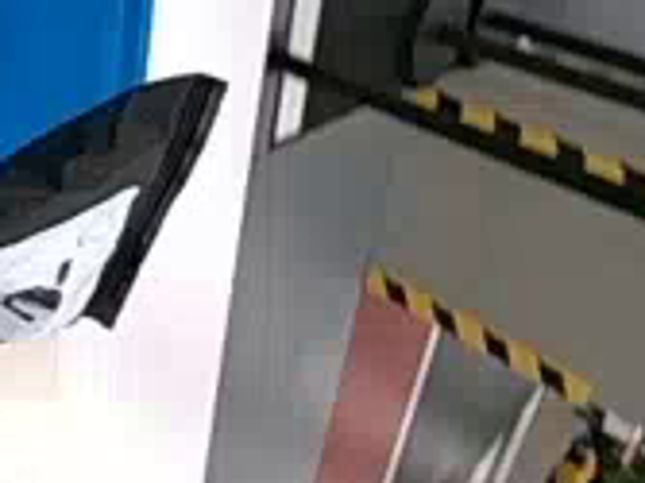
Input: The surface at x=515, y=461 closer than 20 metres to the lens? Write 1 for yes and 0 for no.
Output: 1
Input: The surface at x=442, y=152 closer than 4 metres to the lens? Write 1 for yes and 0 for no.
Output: 1
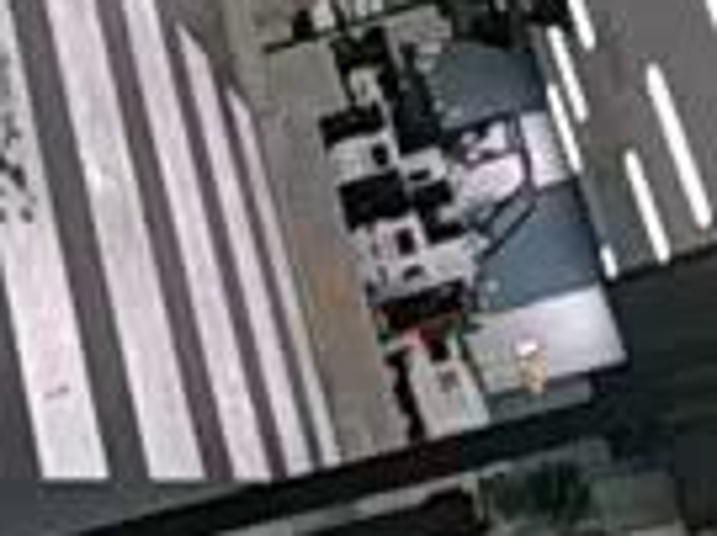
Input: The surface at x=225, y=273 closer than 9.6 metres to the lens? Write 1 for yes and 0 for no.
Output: 1
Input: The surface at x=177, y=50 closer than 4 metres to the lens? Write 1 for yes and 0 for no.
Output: 0
